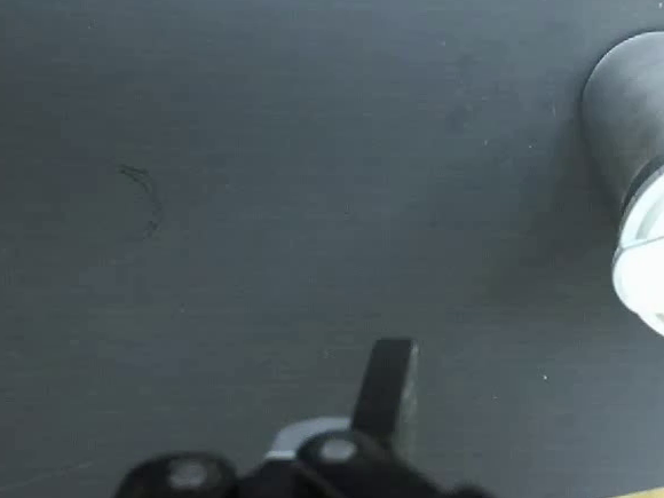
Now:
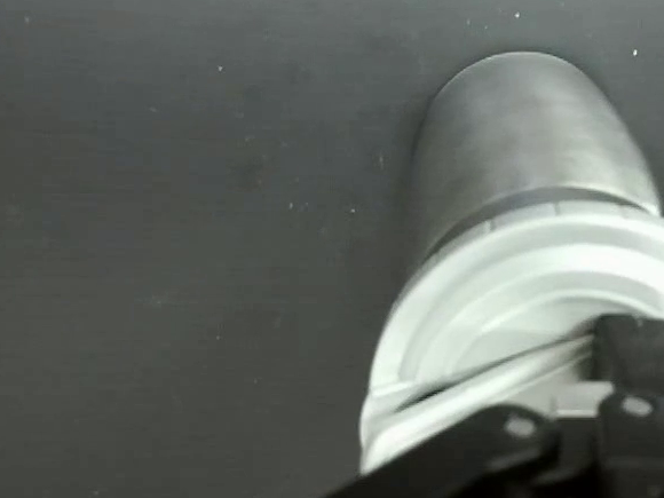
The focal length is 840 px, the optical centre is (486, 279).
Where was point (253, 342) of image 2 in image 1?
[449, 243]
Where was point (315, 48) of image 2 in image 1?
[512, 28]
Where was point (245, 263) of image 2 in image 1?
[449, 184]
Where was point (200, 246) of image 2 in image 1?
[418, 171]
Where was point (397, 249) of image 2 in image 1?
[560, 175]
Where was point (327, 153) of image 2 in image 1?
[515, 105]
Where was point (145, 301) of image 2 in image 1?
[375, 211]
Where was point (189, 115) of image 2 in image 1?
[418, 76]
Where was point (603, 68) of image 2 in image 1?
out of view
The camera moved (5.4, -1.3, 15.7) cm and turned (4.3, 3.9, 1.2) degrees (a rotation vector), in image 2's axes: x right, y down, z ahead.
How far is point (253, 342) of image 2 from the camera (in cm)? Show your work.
Match in image 1: (449, 243)
Lens distortion: small
With the camera's turn undone = (449, 243) rotated by (-4.3, -3.9, -1.2) degrees = (391, 307)
Shift in x = 391 - 253 = 138 px
Pixels from centre = 391 - 486 = -95 px
Depth = (focal length · move right - pixels from centre · move ahead) / shift = (840 · 5.4 - (-95) · 15.7) / 138 = (4536 - (-1491.5)) / 138 = 6027.5 / 138 = 43.7 cm
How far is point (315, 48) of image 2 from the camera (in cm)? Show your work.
Match in image 1: (512, 28)
Lens distortion: small
With the camera's turn undone = (512, 28) rotated by (-4.3, -3.9, -1.2) degrees = (450, 95)
Shift in x = 450 - 315 = 135 px
Pixels from centre = 450 - 486 = -36 px
Depth = (focal length · move right - pixels from centre · move ahead) / shift = (840 · 5.4 - (-36) · 15.7) / 135 = (4536 - (-565.2)) / 135 = 5101.2 / 135 = 37.8 cm
